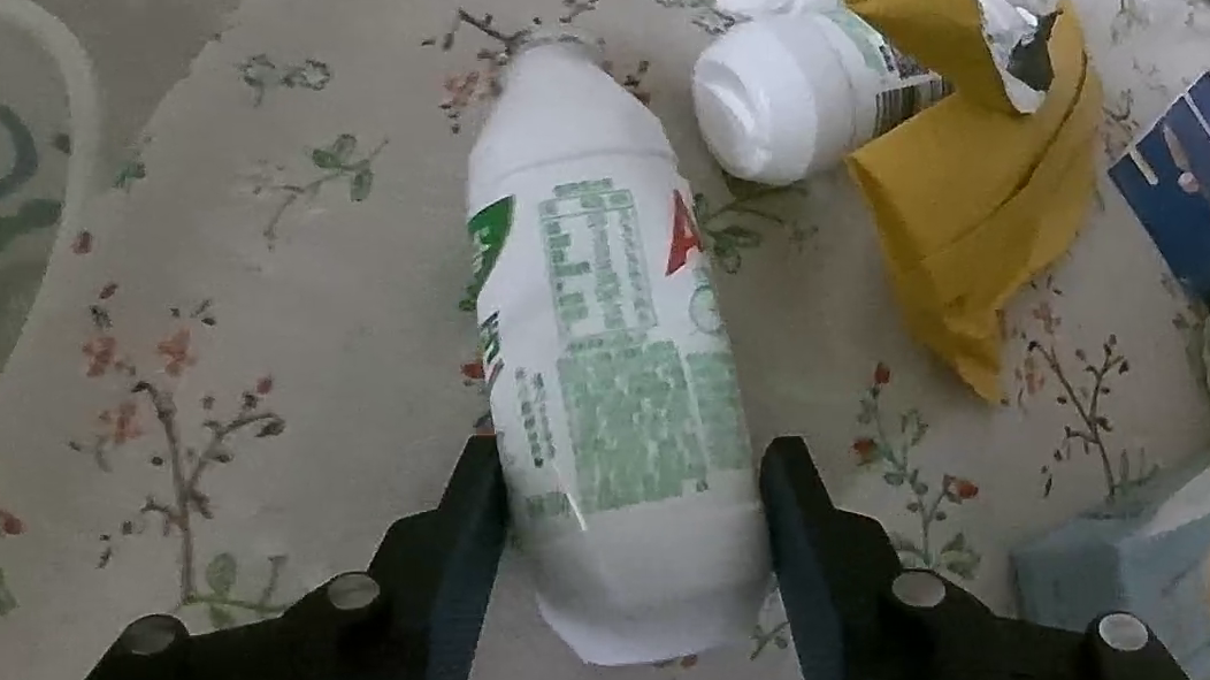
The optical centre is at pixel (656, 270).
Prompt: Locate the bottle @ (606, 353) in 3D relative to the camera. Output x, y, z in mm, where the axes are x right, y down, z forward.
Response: -5, 12, 106

